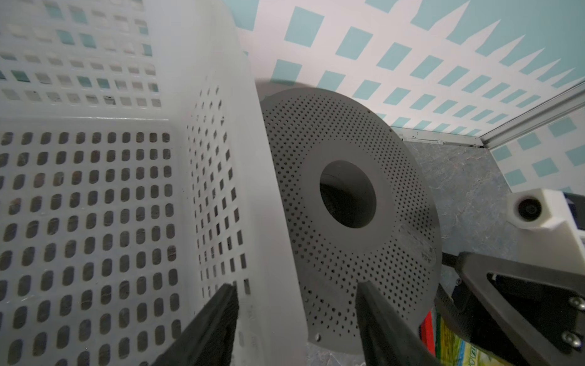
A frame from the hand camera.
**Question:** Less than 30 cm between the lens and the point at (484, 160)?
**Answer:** No.

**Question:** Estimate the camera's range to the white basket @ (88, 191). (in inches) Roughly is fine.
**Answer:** 6 in.

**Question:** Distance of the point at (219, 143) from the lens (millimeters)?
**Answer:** 119 mm.

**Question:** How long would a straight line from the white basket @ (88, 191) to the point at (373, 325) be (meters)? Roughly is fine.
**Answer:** 0.20 m.

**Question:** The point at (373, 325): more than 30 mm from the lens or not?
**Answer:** Yes.

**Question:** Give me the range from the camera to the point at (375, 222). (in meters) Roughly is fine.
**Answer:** 0.17 m.

